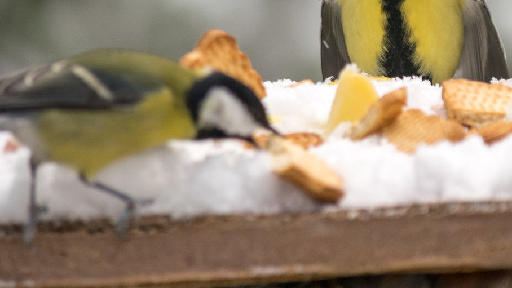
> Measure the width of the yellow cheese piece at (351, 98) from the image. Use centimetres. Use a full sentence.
The true width of the yellow cheese piece at (351, 98) is 1.3cm.
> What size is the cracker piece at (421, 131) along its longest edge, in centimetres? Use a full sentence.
The real-world length of the cracker piece at (421, 131) comes to approximately 2.8cm.
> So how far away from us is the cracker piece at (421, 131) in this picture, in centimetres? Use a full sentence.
From the viewpoint of this photo, the cracker piece at (421, 131) is 36.7cm away.
